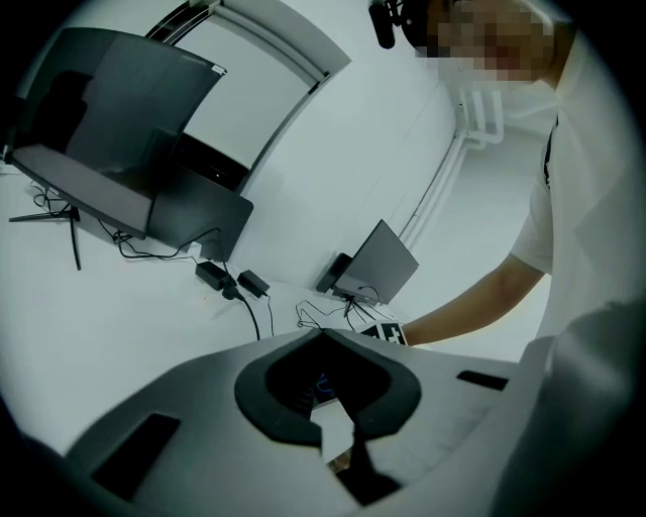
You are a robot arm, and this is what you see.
What's the depth to the spot at pixel x=438, y=206 in centimeters? Digits only. Answer: 113.3
What's the depth to the spot at pixel x=411, y=284 in centimeters? Digits only. Answer: 118.2
What's the depth to the spot at pixel x=419, y=247 in centimeters? Digits only. Answer: 120.2
What's the depth to the spot at pixel x=181, y=229 in centimeters? Digits only. Answer: 36.6
What's the depth to the spot at pixel x=210, y=370 in centimeters? Digits only. Answer: 5.1
What's the depth to the spot at pixel x=395, y=122 in centimeters? Digits only. Answer: 64.2
Distance, the spot at pixel x=395, y=122 to the spot at pixel x=210, y=370 in centimeters? Digits only. Answer: 109.4
If I'm looking through this camera, how far away is the spot at pixel x=206, y=337 in centimeters? Digits only. Answer: 24.4
